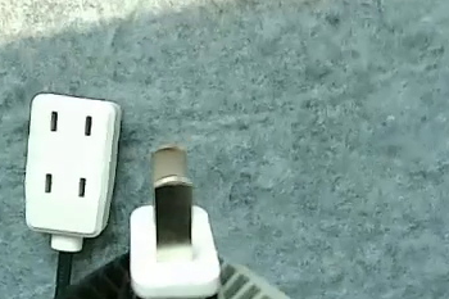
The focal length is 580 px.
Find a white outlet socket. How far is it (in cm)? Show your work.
Pixel: (72, 164)
Endpoints: (63, 252), (77, 97)
Size in pixels = √((77 − 63)² + (252 − 97)²) = 156 px
Actual size ≈ 5.9 cm
Distance = focal length × actual size / size in pixels = 580 × 5.9 / 156 = 21.9 cm
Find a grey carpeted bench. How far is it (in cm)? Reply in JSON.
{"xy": [391, 130], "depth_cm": 23.4}
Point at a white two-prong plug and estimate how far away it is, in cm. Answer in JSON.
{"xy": [173, 261], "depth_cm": 11.4}
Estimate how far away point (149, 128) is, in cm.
22.6
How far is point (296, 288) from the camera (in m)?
0.237
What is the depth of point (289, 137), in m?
0.231
